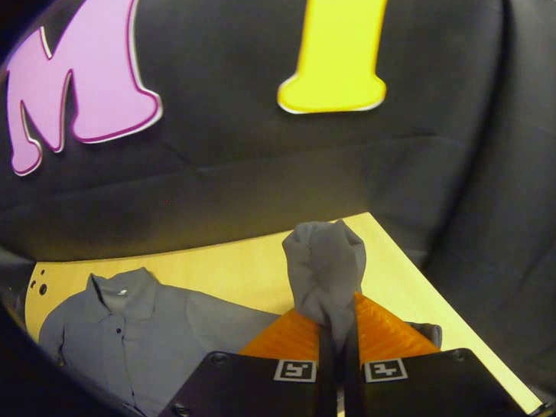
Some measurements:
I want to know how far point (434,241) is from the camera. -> 58.8 centimeters
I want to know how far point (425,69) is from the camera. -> 29.0 centimeters
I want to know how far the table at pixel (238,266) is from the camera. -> 47.8 centimeters
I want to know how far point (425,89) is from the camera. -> 32.0 centimeters
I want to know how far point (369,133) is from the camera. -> 37.8 centimeters
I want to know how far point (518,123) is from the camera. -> 27.9 centimeters
